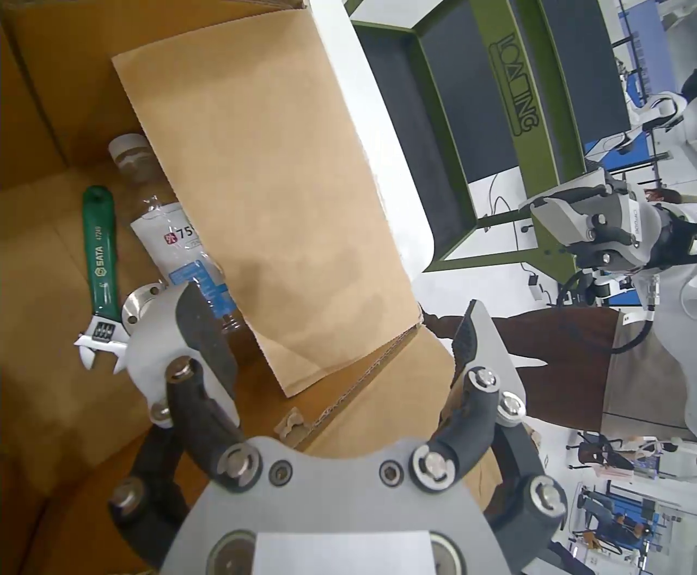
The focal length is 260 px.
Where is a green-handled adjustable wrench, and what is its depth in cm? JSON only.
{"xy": [105, 334], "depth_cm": 20.3}
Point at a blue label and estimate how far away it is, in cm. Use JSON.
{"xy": [216, 296], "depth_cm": 20.0}
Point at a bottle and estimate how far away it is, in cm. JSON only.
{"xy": [160, 224], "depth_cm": 18.2}
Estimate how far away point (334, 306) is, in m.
0.18
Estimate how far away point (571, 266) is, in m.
0.49
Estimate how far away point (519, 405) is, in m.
0.08
